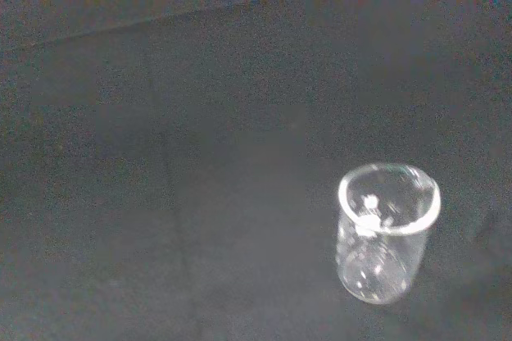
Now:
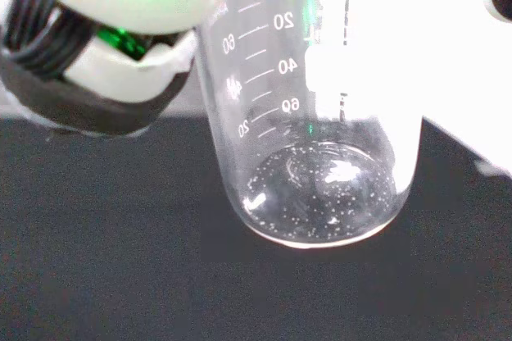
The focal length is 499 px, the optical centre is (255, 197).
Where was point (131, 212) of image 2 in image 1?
[87, 40]
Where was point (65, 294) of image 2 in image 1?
[36, 126]
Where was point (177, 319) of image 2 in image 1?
[145, 133]
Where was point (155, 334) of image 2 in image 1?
[126, 148]
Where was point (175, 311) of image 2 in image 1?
[143, 126]
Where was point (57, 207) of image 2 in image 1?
[12, 46]
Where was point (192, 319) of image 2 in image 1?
[160, 131]
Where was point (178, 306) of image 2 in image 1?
[145, 122]
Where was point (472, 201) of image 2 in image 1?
out of view
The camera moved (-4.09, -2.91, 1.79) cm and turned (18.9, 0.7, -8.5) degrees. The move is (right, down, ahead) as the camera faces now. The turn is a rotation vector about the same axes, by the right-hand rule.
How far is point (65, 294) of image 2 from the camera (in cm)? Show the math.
In image 1: (36, 126)
Lens distortion: small
With the camera's turn undone = (36, 126) rotated by (-18.9, -0.7, 8.5) degrees = (30, 259)
Shift in x = 30 − 65 = -35 px
Pixels from centre = 30 − 255 = -225 px
Depth = (focal length × move right − pixels from centre × move ahead) / shift = (499 × (-4.09) − (-225) × 1.79) / (-35) = (-2040.91 − (-402.75)) / (-35) = -1638.16 / (-35) = 46.8 cm
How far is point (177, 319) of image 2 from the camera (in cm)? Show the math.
In image 1: (145, 133)
Lens distortion: small
With the camera's turn undone = (145, 133) rotated by (-18.9, -0.7, 8.5) degrees = (136, 282)
Shift in x = 136 − 177 = -41 px
Pixels from centre = 136 − 255 = -119 px
Depth = (focal length × move right − pixels from centre × move ahead) / shift = (499 × (-4.09) − (-119) × 1.79) / (-41) = (-2040.91 − (-213.01)) / (-41) = -1827.9 / (-41) = 44.6 cm
